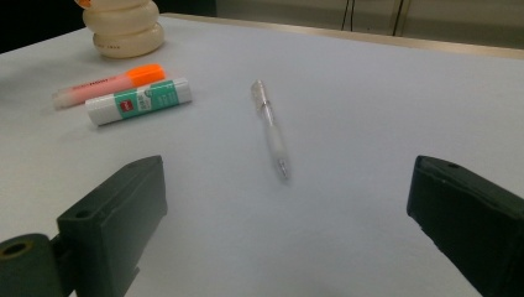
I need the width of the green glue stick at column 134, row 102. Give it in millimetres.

I'd estimate 24 millimetres.

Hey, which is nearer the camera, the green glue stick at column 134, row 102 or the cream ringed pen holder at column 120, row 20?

The green glue stick is nearer the lens.

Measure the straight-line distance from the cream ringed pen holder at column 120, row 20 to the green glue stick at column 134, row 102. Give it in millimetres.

Around 175 millimetres, point to point.

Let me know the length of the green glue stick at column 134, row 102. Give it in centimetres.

Roughly 9.3 centimetres.

